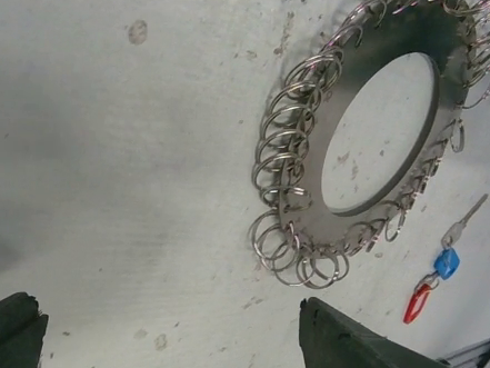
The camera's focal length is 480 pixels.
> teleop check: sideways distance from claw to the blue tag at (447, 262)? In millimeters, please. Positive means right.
+224
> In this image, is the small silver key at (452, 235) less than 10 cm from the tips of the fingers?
No
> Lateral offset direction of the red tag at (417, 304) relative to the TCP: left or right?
right
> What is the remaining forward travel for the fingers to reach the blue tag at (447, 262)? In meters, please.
0.167
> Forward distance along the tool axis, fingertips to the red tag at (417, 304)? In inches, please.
6.1
